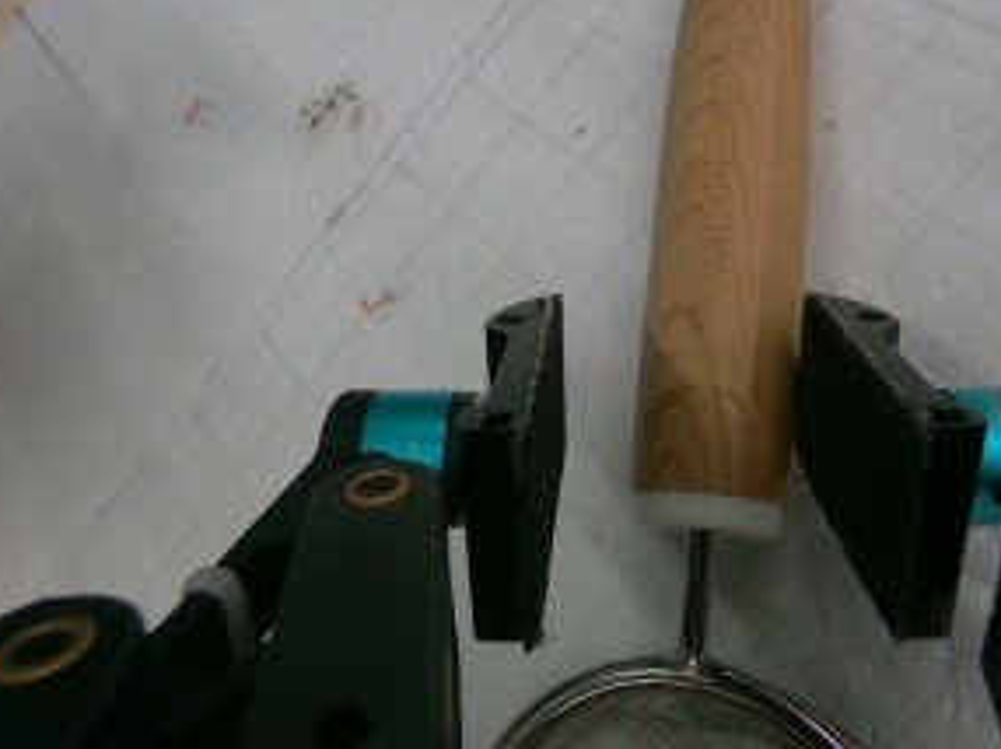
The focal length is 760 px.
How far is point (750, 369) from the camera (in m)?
0.103
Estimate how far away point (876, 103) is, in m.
0.126
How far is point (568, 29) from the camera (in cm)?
15.9
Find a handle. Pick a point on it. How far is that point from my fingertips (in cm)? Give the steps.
Where the fingertips would meet: at (664, 372), depth: about 11.2 cm
Handle: at (722, 337), depth: about 10.4 cm
Forward = object depth - fingertip depth = 10.4 - 11.2 = -0.8 cm
Right of the fingertips: about 0.7 cm
Down from the fingertips: about -0.5 cm
Total distance = sqrt(forward^2 + right^2 + down^2) = sqrt((-0.8)^2 + 0.7^2 + (-0.5)^2) = 1.2 cm
